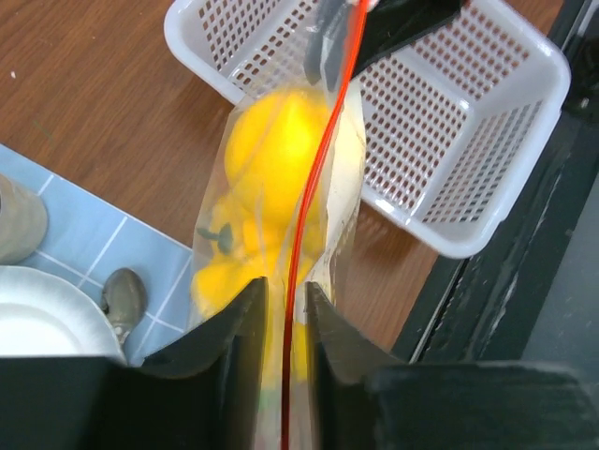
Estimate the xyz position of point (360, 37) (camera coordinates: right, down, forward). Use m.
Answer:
(0.024, -0.081, 0.155)

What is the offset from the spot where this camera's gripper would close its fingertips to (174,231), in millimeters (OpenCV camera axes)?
(-129, -21, 232)

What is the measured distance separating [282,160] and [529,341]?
41.5 centimetres

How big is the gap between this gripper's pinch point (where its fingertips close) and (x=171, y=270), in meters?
0.26

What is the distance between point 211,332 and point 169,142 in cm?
34.8

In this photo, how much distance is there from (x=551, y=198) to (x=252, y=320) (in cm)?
50.6

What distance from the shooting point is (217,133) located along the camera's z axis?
15.95 inches

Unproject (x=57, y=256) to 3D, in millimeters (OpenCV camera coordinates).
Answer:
(-242, 28, 352)

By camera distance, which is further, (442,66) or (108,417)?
(442,66)

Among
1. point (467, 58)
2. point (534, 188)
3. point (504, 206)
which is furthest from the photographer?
point (534, 188)

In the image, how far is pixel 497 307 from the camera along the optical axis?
43.6 centimetres

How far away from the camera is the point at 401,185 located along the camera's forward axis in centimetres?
43.2

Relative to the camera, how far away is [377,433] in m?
0.03

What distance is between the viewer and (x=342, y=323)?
0.10 m

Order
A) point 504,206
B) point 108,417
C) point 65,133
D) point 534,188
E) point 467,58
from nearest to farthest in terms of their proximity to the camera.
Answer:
1. point 108,417
2. point 504,206
3. point 65,133
4. point 467,58
5. point 534,188

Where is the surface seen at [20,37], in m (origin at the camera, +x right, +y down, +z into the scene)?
(-0.299, -0.198, 0.379)

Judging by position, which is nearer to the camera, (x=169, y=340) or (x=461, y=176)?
(x=169, y=340)

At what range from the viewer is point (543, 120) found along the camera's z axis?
0.37 meters

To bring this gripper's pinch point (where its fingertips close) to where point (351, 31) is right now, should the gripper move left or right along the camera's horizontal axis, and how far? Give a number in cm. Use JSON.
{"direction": "right", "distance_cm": 2.7}

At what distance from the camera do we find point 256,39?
1.399ft

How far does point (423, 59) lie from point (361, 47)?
342 mm

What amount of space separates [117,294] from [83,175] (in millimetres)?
132

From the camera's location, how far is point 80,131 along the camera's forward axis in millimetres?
377

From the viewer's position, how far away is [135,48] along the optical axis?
1.316 ft

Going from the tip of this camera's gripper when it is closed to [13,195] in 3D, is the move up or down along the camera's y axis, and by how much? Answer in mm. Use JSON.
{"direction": "up", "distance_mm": 51}

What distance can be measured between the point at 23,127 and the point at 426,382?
46.1 cm

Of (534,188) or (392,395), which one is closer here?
(392,395)
